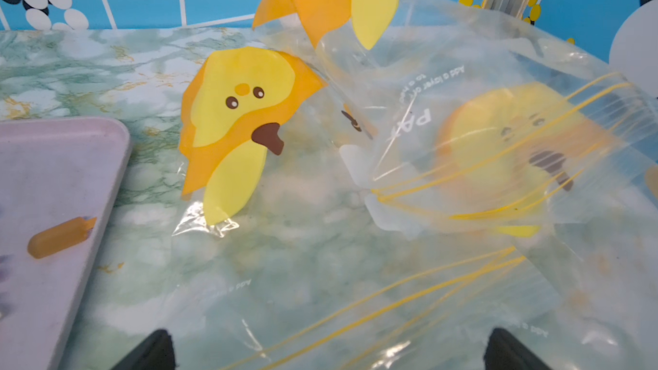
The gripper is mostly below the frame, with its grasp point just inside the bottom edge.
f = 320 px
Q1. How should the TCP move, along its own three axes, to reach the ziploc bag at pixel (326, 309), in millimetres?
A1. right 2, down 54 and forward 59

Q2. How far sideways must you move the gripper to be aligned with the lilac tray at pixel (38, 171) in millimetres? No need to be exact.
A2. left 191

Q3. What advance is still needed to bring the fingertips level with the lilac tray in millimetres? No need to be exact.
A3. 126

